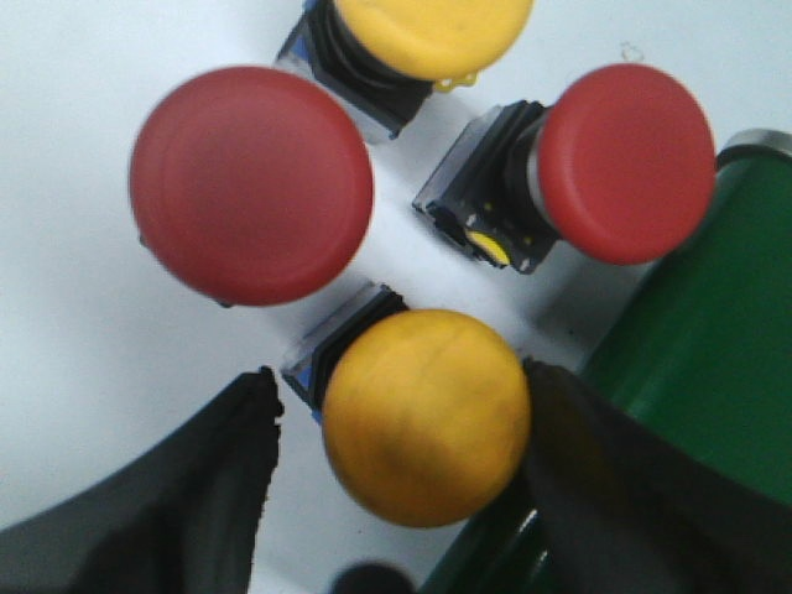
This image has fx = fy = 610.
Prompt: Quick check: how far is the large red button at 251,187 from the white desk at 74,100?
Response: About 3.5 in.

